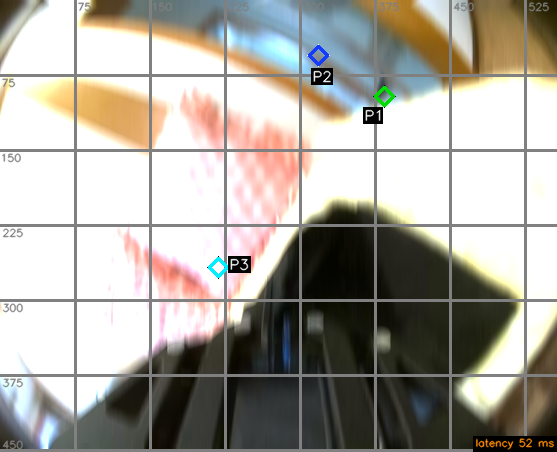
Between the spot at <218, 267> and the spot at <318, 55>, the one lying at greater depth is the spot at <318, 55>.
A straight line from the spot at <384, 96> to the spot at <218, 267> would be 246.5cm long.
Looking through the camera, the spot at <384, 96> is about 186.4cm away.
